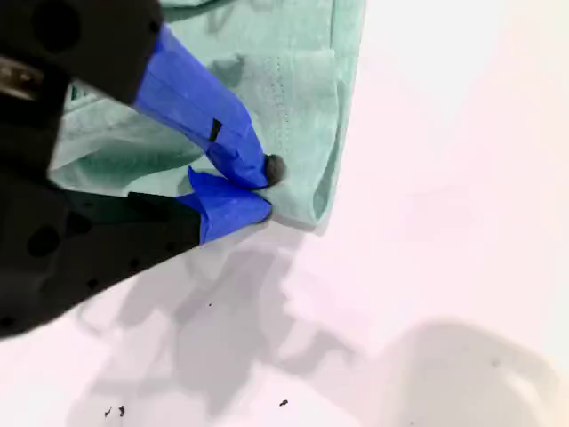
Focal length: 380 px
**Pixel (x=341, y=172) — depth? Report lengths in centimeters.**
14.5 centimeters.

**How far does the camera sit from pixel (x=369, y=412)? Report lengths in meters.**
0.127 meters.

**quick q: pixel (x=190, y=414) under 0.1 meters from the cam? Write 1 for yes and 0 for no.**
0

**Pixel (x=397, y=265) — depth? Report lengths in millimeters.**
132 millimeters.

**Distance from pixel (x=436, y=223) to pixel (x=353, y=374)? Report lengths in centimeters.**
6.3 centimeters.

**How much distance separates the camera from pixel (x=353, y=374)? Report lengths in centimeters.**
13.1 centimeters.

